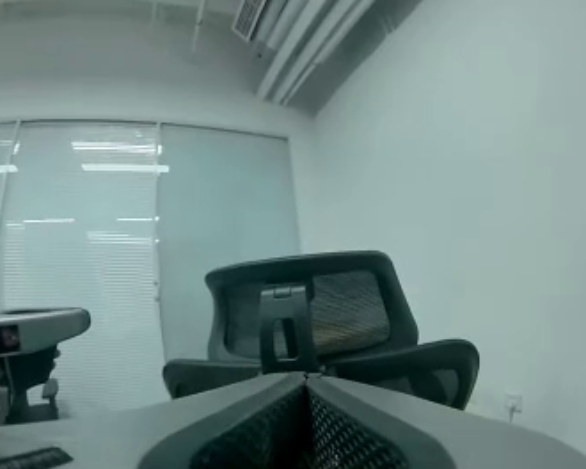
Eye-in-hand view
dist the chair @ column 309, row 315 to the surface at column 322, row 272? Report lengths in cm. Digits only. 6.6
Please report the distance between the lens and the chair @ column 309, row 315. Report lengths in cm. Digits only. 28.3
What depth would a depth sensor at the camera report for the surface at column 430, row 196? Report lengths in cm. Digits only. 131.1
How far away from the viewer does the surface at column 341, row 144 sit? Report lengths in cm. Digits only. 204.4
Camera distance of the surface at column 146, row 112? Report lengths in cm. Digits only. 183.4
Say how far the surface at column 91, row 203 is from the surface at column 279, row 279. Report lengths in cm. Digits only. 186.5
The surface at column 322, row 272 — depth? Report lengths in cm. Digits only. 33.2
the surface at column 91, row 203 vs the surface at column 279, row 279, which is further away surface at column 91, row 203
